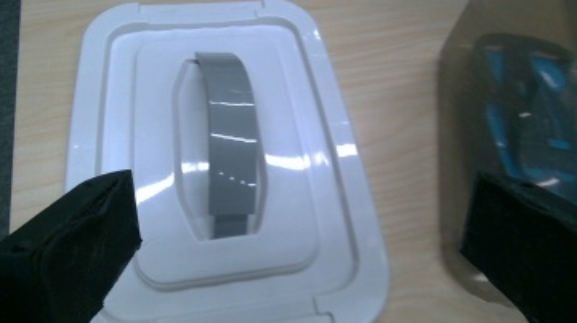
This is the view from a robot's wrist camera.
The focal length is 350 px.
**Question:** What width must the gripper clear to close on the grey handle located at <226, 144>? Tell me briefly.
**Answer:** I'd estimate 2.4 cm.

**Question:** Longest side of the grey handle located at <226, 144> — how long? Tell me briefly.
**Answer:** Best guess, 10.3 cm.

**Question:** Between the car located at <540, 127> and the grey handle located at <226, 144>, what's the distance? Tell me briefly.
**Answer:** The distance is about 15.9 cm.

**Question:** Compute the depth of the grey handle located at <226, 144> in camera coordinates. Tell me briefly.
**Answer:** Roughly 17.1 cm.

